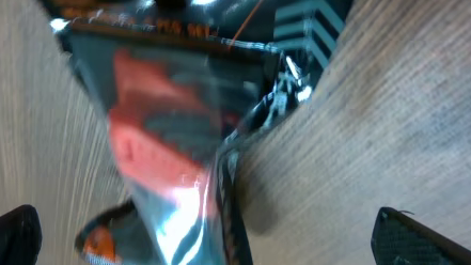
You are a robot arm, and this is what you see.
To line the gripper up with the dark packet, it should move 0 inches left and 2 inches up.
